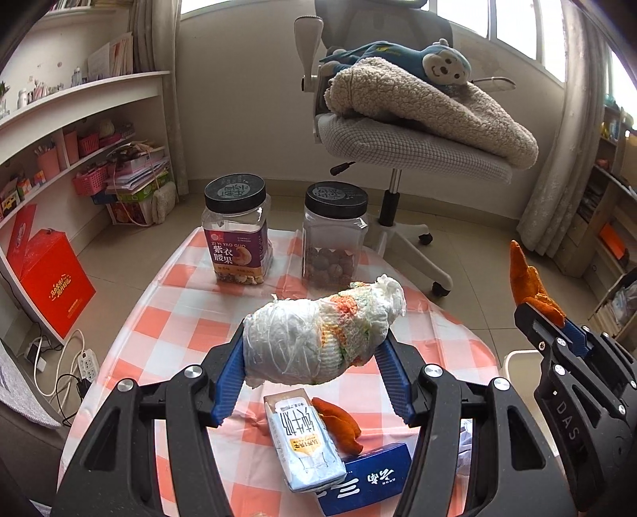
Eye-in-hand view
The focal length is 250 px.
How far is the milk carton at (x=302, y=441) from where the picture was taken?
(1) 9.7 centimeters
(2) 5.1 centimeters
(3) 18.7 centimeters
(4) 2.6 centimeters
3
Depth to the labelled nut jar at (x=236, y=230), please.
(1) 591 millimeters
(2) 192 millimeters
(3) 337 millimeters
3
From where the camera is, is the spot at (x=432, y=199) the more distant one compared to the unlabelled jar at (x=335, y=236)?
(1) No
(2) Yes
2
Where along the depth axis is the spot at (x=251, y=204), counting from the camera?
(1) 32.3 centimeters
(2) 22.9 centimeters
1
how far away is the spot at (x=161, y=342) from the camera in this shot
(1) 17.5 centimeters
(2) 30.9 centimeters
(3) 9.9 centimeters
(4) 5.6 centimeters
2
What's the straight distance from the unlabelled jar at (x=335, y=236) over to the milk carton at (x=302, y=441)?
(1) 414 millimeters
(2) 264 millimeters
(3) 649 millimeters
2
